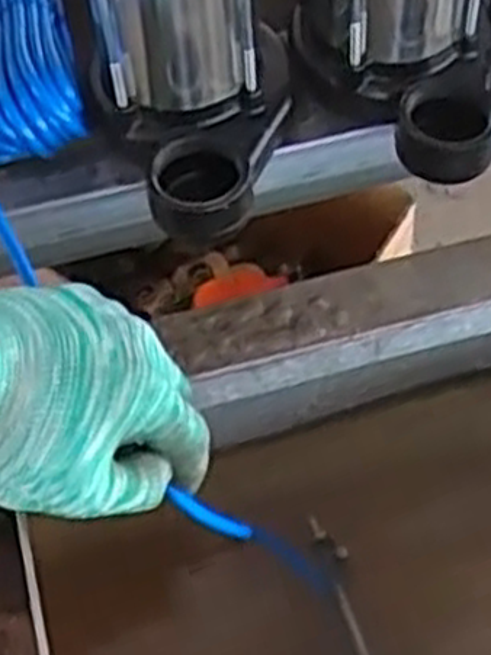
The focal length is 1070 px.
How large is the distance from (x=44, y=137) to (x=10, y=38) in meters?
0.068

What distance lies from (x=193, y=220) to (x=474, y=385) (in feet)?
0.698

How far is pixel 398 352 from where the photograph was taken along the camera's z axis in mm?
592

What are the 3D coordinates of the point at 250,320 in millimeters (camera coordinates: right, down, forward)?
(3, -4, 570)

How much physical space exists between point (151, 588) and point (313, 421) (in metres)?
0.152

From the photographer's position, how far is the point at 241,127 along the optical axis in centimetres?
59.5

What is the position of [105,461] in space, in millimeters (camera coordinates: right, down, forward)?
(-60, 56, 463)

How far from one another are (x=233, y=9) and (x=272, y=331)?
0.174 metres

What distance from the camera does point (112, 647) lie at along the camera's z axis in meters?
0.680

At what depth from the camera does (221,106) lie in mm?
593

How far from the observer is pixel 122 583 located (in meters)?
0.682

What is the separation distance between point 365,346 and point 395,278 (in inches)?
1.59

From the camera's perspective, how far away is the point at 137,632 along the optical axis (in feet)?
2.226

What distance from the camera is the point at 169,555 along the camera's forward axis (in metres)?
0.679

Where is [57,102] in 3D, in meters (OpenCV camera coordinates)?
(-0.107, -0.128, 0.596)

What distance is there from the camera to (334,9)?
611mm

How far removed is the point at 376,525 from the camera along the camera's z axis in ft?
2.170
